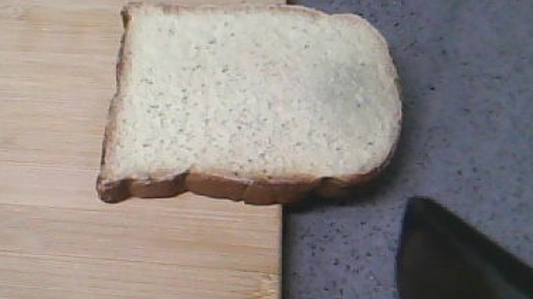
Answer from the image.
> Quick check: width of the bread?
My estimate is 13.8 centimeters.
